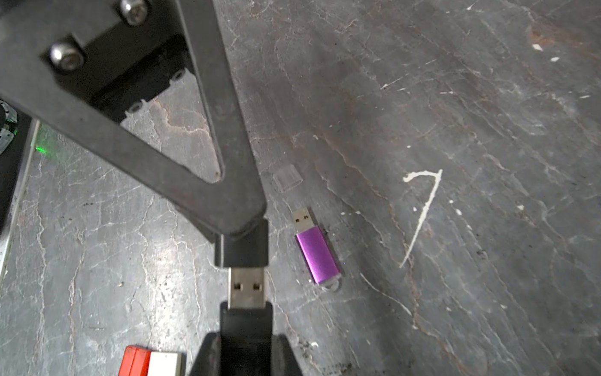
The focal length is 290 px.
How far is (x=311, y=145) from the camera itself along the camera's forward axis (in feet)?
0.744

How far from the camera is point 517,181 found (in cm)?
21.4

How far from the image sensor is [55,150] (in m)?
0.230

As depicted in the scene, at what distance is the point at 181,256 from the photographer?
194 mm

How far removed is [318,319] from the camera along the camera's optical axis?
18.1cm

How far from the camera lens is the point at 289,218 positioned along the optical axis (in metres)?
0.205

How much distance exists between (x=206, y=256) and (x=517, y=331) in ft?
0.602

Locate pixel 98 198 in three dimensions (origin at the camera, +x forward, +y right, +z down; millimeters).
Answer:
(212, -166, 8)

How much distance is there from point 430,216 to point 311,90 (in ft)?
0.414

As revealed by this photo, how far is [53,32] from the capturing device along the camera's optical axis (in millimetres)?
62

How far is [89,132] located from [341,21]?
0.263 metres

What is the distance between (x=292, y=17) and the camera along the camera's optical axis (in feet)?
0.922

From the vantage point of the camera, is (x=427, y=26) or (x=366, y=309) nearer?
(x=366, y=309)

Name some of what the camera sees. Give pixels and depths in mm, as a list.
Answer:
- table (476, 102): 238 mm
- black usb drive (247, 326): 89 mm
- uncapped purple drive (317, 254): 188 mm
- black cover (241, 249): 86 mm

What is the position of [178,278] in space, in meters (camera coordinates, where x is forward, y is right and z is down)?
(0.189, -0.085, 0.058)

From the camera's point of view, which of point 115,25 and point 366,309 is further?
point 366,309

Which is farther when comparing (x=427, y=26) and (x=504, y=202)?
(x=427, y=26)

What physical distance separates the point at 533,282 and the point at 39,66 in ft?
0.804
